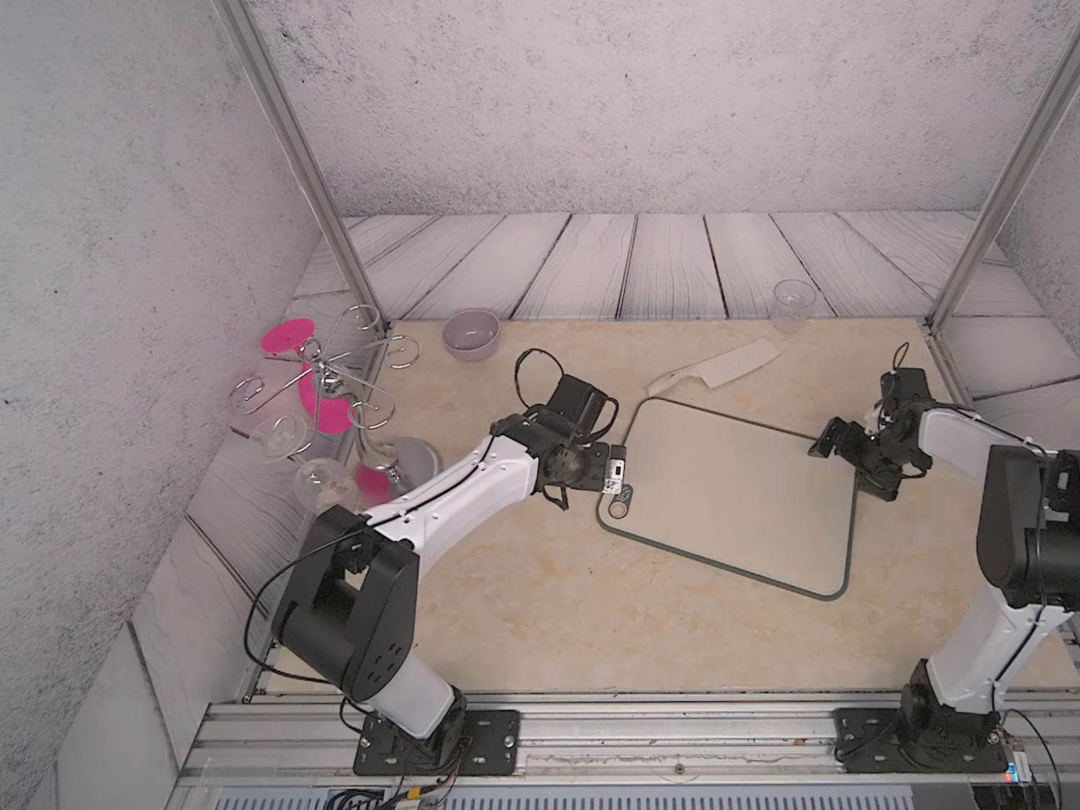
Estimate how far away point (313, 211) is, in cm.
103.4
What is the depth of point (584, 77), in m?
0.905
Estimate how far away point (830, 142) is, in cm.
98.0
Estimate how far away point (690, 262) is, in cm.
116.5
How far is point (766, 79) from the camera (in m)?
0.906
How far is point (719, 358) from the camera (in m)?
1.172
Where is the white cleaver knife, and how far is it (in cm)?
(713, 372), 115.1 cm
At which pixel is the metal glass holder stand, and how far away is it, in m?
(337, 365), 0.783 m
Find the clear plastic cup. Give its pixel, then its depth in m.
(793, 297), 1.221 m
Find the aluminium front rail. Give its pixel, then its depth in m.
(568, 741), 0.757 m
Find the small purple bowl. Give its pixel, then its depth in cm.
(470, 334), 117.9 cm
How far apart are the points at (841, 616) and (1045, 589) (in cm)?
39.3
